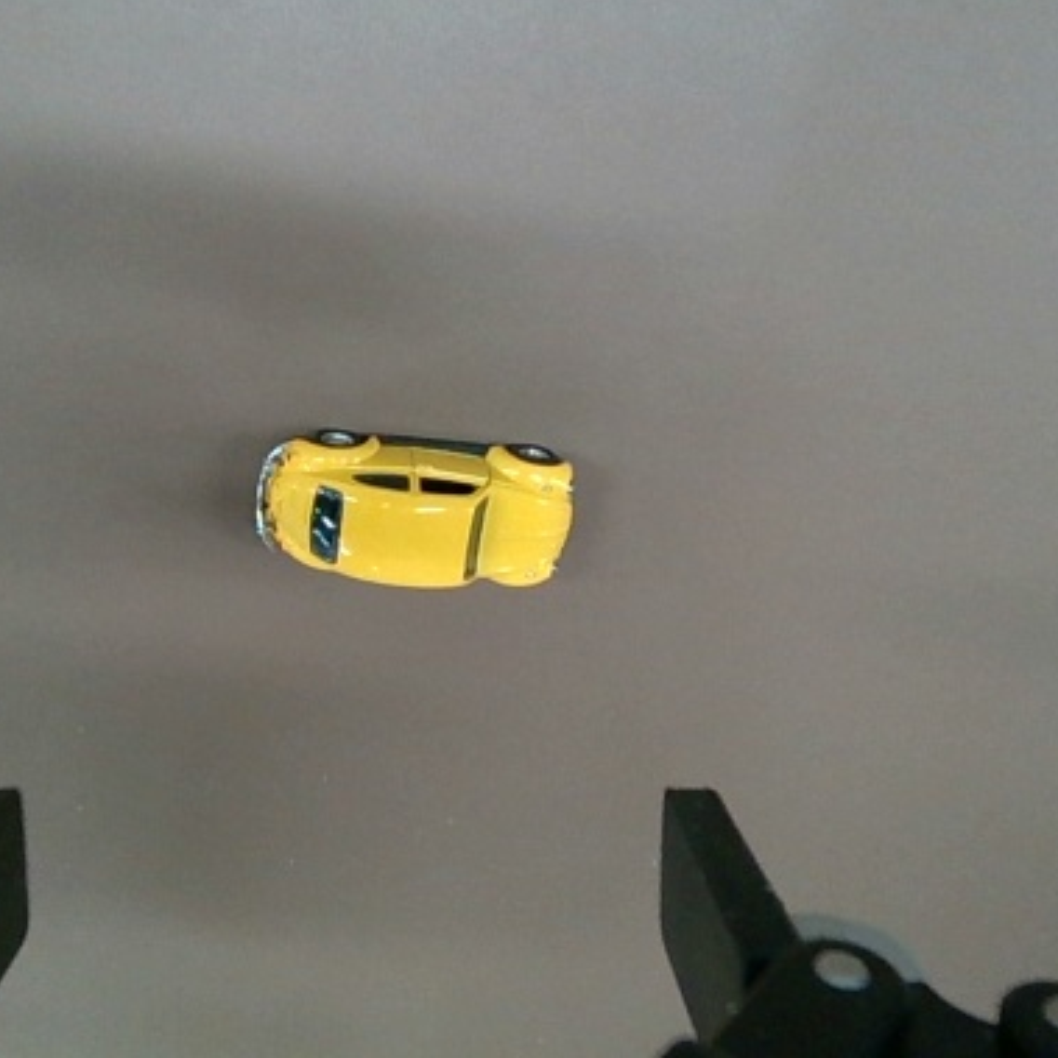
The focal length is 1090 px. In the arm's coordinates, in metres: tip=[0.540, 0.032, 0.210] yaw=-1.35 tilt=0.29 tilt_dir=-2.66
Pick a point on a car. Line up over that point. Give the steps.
Car: at (414, 515)
Spot straight below the gripper: (334, 352)
Offset right in the image: about 0.025 m
Offset up in the image: about -0.045 m
Image right, in the arm's axes = (cos(yaw), sin(yaw)) = (cos(-1.35), sin(-1.35)) = (0.219, -0.976)
Image up, in the arm's axes = (-sin(yaw), cos(yaw)) = (0.976, 0.219)
Move = offset right * image right + offset up * image up = 0.025 * (0.219, -0.976) + (-0.045) * (0.976, 0.219) = (-0.038, -0.034) m
New position = tip + move = (0.540, 0.032) + (-0.038, -0.034) = (0.502, -0.002) m
Length of the move = sqrt((-0.038)^2 + (-0.034)^2) = 0.051 m
Lined up before the move (within 0.02 m)? 0.051 >= 0.02, so no
